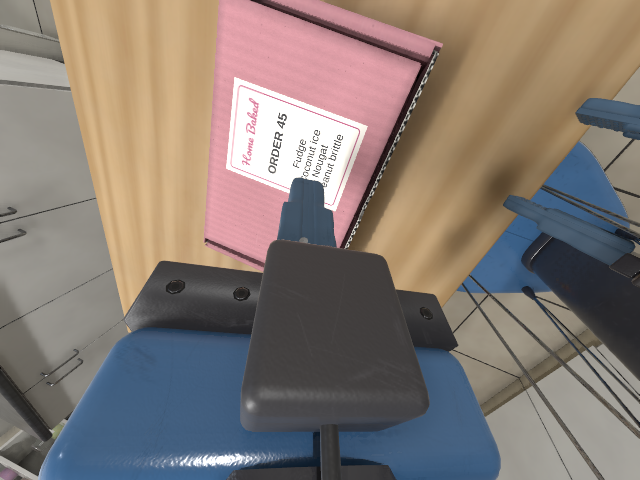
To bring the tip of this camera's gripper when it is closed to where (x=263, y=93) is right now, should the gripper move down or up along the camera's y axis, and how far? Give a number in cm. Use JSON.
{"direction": "up", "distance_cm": 8.9}

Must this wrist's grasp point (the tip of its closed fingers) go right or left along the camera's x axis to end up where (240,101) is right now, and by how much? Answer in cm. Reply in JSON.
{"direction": "left", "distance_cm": 5.6}

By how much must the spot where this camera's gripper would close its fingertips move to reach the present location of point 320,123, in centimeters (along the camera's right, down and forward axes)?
(1.1, -6.5, 2.9)

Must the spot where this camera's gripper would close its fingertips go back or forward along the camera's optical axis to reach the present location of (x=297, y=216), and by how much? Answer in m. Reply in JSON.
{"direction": "back", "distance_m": 0.041}

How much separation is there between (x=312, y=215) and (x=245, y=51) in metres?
0.151

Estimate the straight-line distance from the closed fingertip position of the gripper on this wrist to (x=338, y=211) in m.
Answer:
0.067

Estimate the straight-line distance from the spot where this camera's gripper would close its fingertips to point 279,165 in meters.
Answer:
0.071

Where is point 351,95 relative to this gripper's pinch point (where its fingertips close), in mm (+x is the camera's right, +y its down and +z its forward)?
(34, -79, 16)

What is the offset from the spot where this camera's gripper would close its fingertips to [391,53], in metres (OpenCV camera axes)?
(0.059, -0.098, 0.000)

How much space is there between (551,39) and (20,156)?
47.34 inches

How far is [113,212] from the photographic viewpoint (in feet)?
1.344

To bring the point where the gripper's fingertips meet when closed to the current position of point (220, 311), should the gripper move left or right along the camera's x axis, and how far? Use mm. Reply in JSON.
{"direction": "left", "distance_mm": 16}

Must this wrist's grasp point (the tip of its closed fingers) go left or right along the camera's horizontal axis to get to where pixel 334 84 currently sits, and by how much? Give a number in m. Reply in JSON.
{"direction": "right", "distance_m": 0.021}

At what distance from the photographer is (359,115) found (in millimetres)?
176

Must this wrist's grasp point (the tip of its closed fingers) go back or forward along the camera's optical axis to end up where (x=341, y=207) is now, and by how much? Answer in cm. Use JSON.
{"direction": "forward", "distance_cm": 5.8}

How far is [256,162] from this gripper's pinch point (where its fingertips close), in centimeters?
8.6

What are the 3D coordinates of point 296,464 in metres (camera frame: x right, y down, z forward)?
(-0.005, 0.043, 0.044)

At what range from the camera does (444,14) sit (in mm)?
194

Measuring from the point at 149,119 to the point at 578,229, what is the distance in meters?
0.465

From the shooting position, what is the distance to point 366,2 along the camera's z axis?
0.203 m
